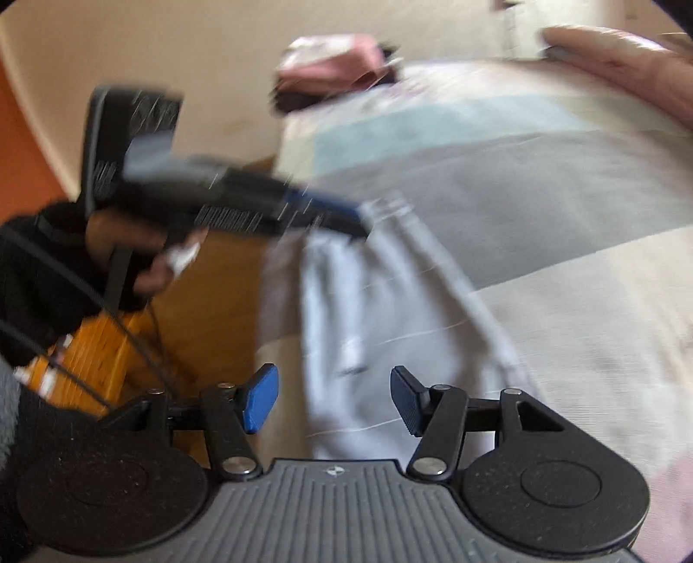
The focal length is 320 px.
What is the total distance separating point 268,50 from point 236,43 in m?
0.16

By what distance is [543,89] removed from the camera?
0.47m

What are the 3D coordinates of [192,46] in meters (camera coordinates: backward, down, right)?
(-1.029, -1.157, -0.664)

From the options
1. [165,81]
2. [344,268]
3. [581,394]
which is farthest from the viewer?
[165,81]

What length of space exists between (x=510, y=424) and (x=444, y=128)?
448mm

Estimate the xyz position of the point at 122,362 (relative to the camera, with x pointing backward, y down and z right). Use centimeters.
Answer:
(-53.2, 12.9, -42.8)

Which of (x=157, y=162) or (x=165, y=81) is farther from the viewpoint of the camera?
(x=165, y=81)

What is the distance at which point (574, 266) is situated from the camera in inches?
8.00

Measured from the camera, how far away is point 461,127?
398 mm

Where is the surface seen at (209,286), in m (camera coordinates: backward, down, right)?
(-1.076, -0.038, -0.450)

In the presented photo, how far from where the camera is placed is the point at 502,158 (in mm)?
322

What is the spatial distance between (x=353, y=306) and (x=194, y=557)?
0.676 ft

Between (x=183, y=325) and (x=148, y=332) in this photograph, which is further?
(x=183, y=325)

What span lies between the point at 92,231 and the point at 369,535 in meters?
0.25

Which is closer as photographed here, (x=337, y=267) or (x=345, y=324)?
(x=345, y=324)

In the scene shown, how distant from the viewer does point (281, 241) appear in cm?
31.6

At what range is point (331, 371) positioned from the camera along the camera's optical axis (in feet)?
0.69

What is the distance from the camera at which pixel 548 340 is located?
6.94 inches

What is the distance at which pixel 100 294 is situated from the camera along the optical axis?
21.6 centimetres

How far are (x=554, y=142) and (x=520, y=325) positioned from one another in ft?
1.04

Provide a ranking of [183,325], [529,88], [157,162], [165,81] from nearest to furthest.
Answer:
[157,162], [529,88], [183,325], [165,81]

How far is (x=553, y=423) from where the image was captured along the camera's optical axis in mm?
67

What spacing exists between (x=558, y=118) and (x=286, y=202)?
50.2 cm
